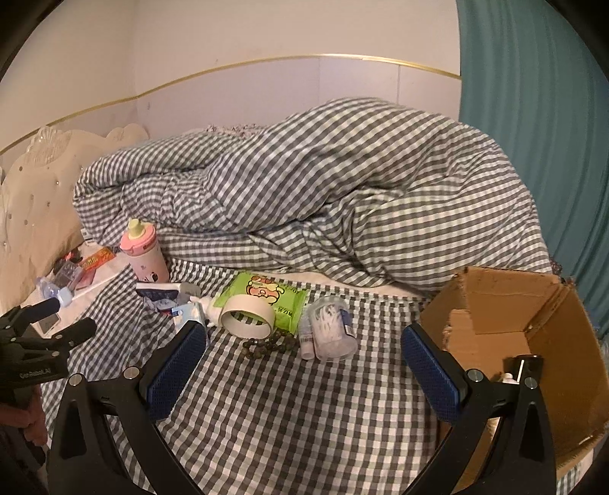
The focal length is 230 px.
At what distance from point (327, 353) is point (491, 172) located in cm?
46.3

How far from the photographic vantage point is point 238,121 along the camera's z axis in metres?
1.147

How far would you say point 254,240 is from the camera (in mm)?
469

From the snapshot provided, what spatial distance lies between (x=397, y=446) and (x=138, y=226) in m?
0.564

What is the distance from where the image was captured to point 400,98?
35.31 inches

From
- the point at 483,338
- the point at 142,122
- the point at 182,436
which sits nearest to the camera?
the point at 182,436

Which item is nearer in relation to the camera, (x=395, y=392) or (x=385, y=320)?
(x=395, y=392)

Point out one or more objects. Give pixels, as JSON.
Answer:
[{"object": "box", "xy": [533, 305]}, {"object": "green packet", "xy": [268, 298]}]

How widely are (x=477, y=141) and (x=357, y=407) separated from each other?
55.3 centimetres

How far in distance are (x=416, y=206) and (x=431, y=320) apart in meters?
0.184

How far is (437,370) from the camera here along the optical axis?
7.1 centimetres

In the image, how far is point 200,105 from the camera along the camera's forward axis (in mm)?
1116

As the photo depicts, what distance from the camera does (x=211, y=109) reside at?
44.27 inches

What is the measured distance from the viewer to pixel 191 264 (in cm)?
49.9

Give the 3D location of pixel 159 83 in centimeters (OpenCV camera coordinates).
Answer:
(-98.4, -116.8, 103.9)

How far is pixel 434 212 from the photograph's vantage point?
13.46 inches

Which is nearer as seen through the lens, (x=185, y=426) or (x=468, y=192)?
(x=185, y=426)

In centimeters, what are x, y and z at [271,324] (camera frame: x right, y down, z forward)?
(-4.8, 10.2, 33.4)
